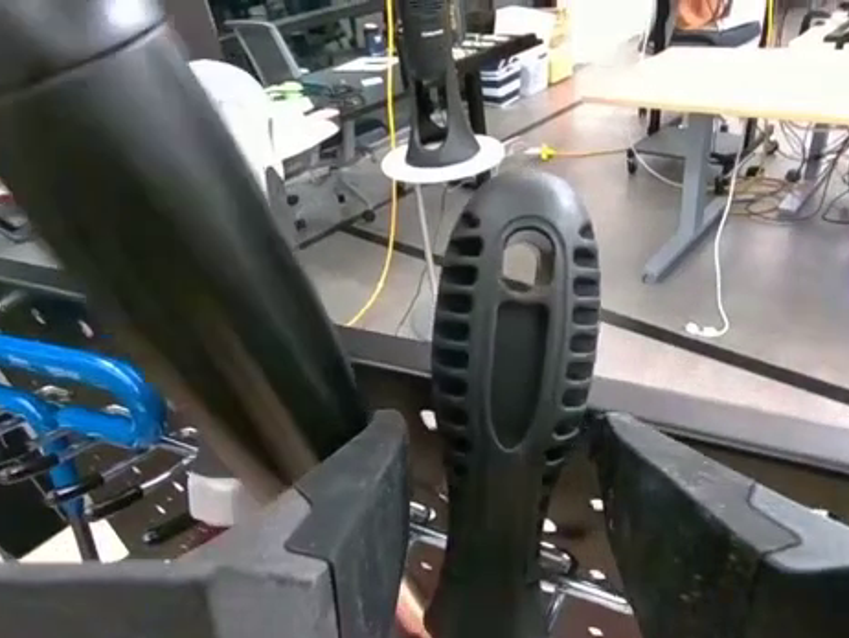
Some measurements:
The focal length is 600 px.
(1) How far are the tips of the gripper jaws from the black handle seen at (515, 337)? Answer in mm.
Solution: about 22 millimeters
